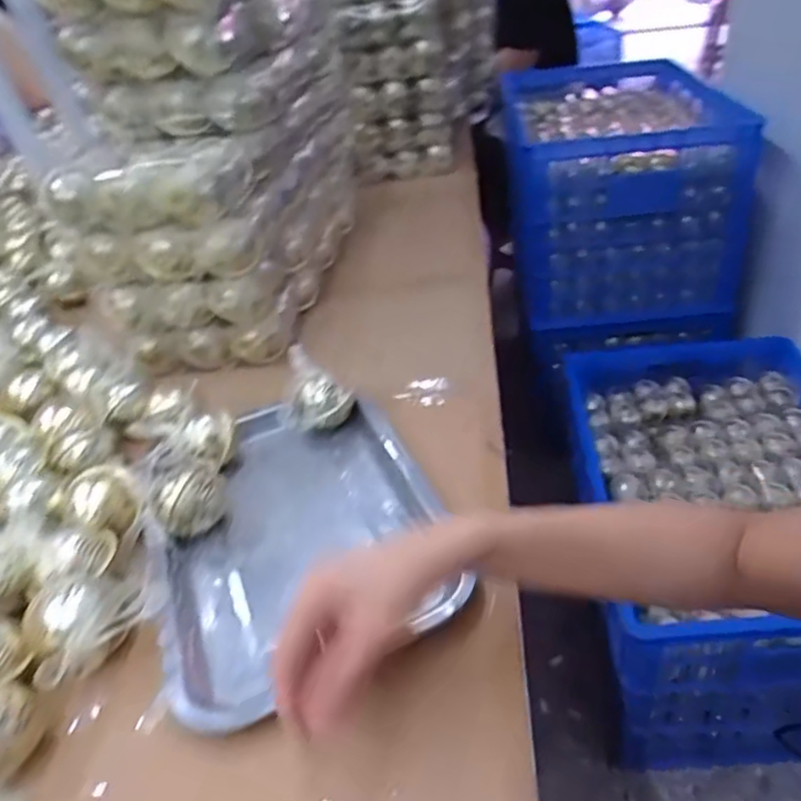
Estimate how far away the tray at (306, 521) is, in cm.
52.0
